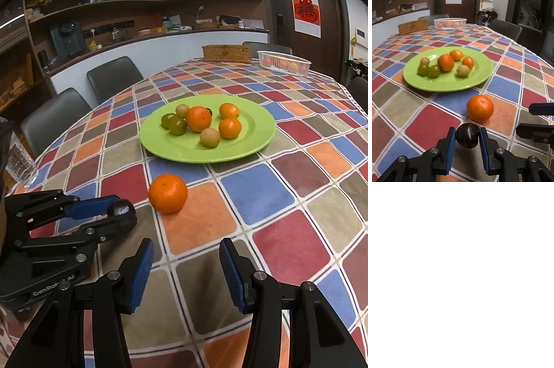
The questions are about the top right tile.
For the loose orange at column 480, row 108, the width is 0.038 m.
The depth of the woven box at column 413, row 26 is 0.634 m.
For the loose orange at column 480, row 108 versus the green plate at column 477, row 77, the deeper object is the green plate.
